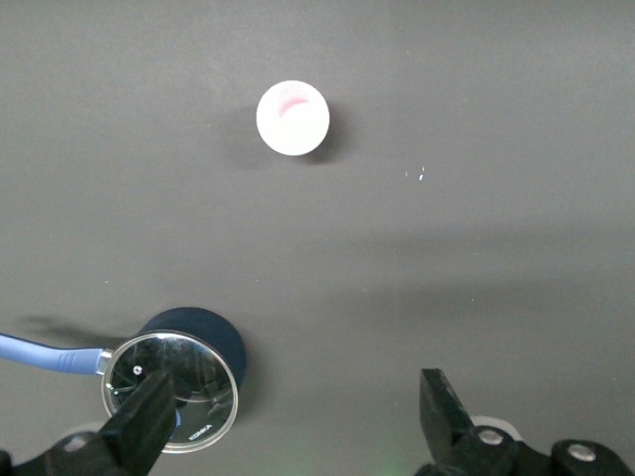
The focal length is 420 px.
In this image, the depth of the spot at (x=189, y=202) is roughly 55 centimeters.
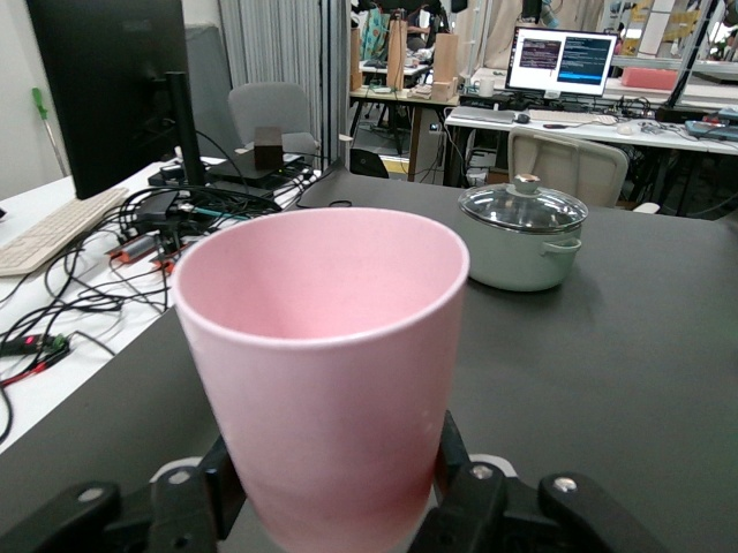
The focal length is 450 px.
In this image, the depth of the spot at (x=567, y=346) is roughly 72 centimeters.
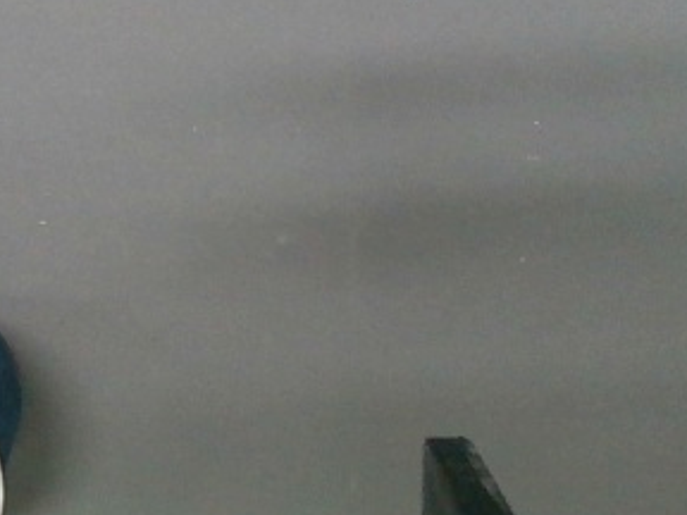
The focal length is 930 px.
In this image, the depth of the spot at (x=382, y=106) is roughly 53 centimeters.
